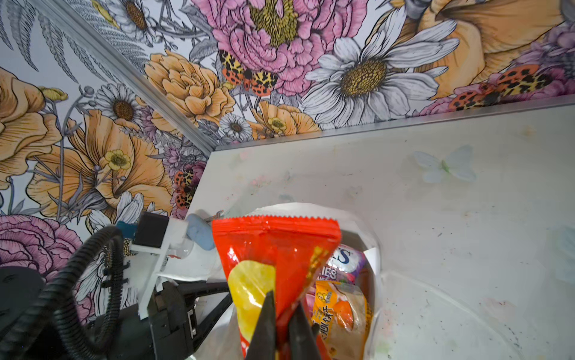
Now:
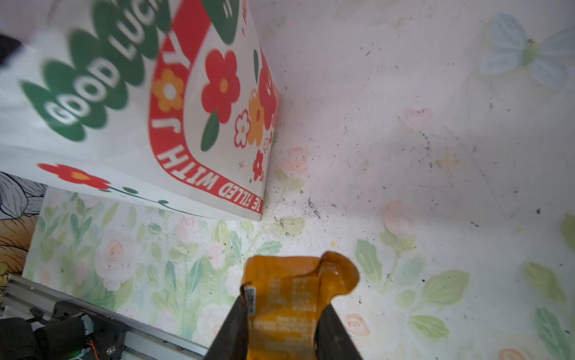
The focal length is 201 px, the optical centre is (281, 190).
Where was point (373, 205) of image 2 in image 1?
out of view
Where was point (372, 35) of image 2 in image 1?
[442, 219]
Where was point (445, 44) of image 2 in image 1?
[514, 244]
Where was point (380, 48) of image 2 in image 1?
[450, 232]
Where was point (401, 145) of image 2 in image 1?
[487, 334]
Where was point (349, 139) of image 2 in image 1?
[431, 314]
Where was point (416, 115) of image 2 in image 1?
[497, 306]
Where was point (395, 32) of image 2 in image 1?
[463, 221]
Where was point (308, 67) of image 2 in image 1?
[386, 234]
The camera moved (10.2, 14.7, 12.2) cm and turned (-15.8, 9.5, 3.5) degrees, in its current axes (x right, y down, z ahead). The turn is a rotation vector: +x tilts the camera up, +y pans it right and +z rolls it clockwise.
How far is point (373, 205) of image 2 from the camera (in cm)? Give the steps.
In image 1: out of view, so can't triangulate
Depth by eye ≈ 27.1 cm
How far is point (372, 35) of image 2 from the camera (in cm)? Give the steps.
In image 1: (442, 219)
Lens distortion: small, but non-square pixels can throw off triangulation
Depth by eye ≈ 31.5 cm
